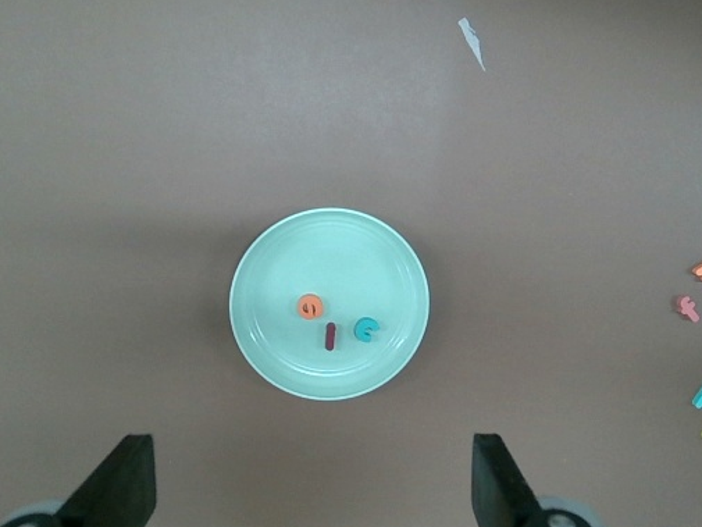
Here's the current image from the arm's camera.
Query: Is the camera closer to the spot at (423,402) than to the spot at (142,106)?
Result: Nope.
Query: Depth estimate for the green plate at (332,250), please. Tell me briefly.
Result: About 54.6cm from the camera.
Query: Judging from the image, how far is the spot at (25,469) from the green plate at (332,250)? Answer in a sentence.
Result: It comes to 39.6cm.
Query: Between the spot at (84,305) and the spot at (699,467), how far is it? Tell me briefly.
Result: Somewhere around 71.8cm.
Query: How far does the spot at (699,467) lie from the point of view of this shot? Answer in a sentence.
Result: The spot at (699,467) sits about 64.4cm away.
Query: Taking depth into account, what's the distance between the spot at (423,402) and the spot at (131,334)? Answer in a sentence.
Result: They're about 31.6cm apart.
Query: Could you estimate how far the spot at (25,469) is from the camera? Answer in a sentence.
Result: I'd say 56.7cm.
